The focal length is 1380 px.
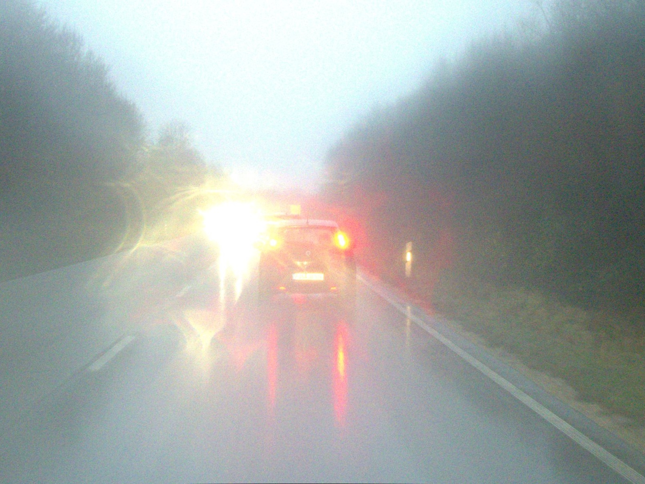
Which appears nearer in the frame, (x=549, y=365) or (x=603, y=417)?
(x=603, y=417)

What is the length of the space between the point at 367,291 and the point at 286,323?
1.41 m

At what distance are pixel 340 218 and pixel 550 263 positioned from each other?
441 inches

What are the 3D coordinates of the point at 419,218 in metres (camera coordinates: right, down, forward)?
(2.19, -0.54, 31.29)

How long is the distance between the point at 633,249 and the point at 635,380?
17.3m

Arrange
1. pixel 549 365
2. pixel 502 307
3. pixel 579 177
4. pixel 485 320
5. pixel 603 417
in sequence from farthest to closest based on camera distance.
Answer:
pixel 579 177, pixel 502 307, pixel 485 320, pixel 549 365, pixel 603 417

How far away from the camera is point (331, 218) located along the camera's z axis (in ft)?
73.4

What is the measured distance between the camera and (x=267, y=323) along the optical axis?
881 inches

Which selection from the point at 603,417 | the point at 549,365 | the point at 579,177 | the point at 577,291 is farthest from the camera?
the point at 579,177

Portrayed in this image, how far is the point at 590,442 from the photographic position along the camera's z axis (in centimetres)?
956

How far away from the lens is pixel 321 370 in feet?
73.4

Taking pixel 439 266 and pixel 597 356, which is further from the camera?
pixel 439 266

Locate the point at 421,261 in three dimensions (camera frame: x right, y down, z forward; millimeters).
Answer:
(2239, 450, 31352)

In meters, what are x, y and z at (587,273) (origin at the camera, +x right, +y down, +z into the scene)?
(6.16, 0.72, 32.17)

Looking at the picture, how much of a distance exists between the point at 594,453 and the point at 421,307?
22.1 meters

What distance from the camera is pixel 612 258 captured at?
27.3m

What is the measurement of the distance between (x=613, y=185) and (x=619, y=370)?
1788cm

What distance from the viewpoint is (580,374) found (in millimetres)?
13194

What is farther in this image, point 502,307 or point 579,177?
point 579,177

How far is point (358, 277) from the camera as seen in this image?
73.4 ft

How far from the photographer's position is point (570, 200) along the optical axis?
1363 inches

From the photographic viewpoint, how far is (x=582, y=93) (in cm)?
4575

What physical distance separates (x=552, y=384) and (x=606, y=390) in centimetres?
82
